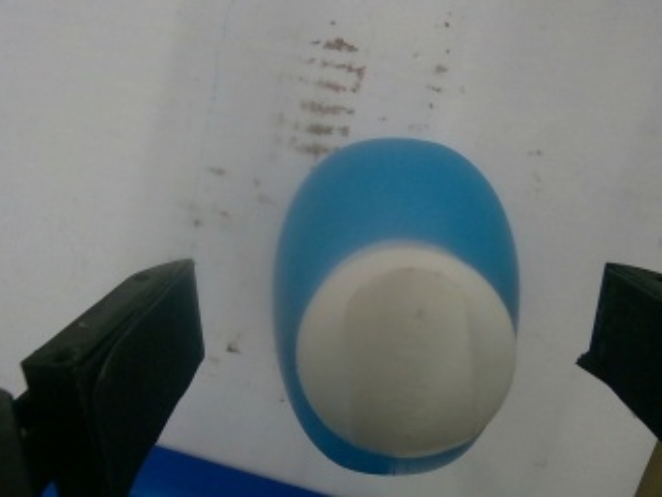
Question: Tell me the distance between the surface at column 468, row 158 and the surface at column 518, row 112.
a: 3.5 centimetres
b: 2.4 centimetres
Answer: a

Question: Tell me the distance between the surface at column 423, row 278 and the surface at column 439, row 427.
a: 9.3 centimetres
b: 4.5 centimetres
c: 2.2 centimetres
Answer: c

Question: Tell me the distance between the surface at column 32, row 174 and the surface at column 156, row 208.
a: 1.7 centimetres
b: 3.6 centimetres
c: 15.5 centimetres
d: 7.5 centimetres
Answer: d

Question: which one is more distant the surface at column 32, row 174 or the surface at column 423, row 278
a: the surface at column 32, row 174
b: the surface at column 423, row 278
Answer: a

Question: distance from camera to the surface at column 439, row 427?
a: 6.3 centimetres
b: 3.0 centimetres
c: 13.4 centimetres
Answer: a

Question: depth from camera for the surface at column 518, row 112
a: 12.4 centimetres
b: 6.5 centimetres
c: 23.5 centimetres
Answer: c

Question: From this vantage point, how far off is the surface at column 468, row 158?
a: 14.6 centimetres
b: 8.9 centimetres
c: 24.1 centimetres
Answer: c

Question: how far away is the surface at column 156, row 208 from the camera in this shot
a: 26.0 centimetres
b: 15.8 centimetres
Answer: a

